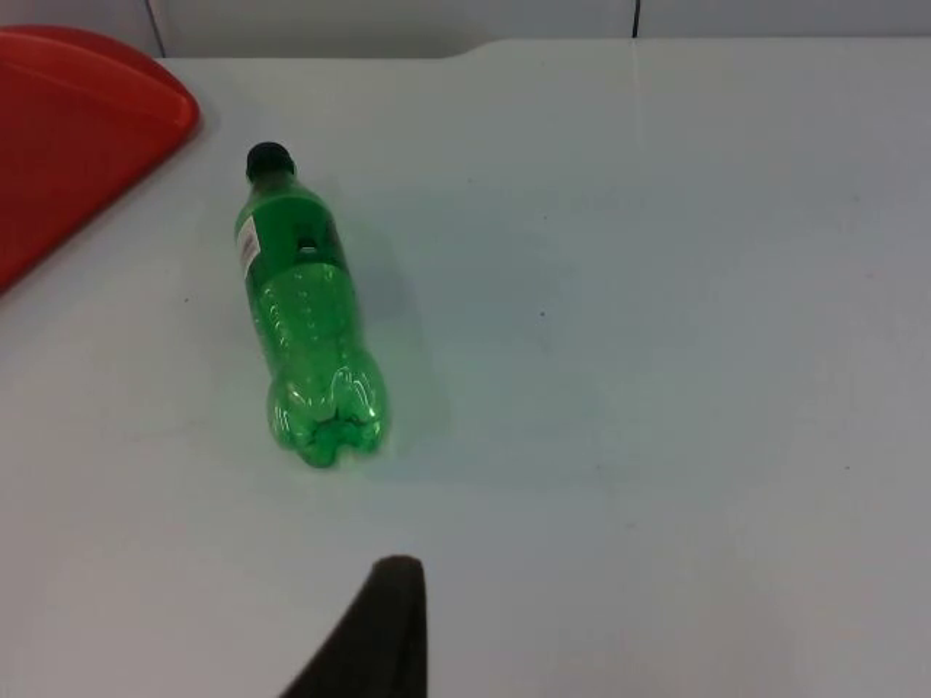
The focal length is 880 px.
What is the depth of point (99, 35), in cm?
68.7
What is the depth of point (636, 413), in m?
0.481
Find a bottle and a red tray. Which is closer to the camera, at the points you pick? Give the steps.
Bottle: pixel (328, 406), depth ≈ 43.3 cm
Red tray: pixel (92, 115), depth ≈ 67.3 cm
Comparison: 43.3 < 67.3
Closer: bottle
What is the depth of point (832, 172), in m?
0.607
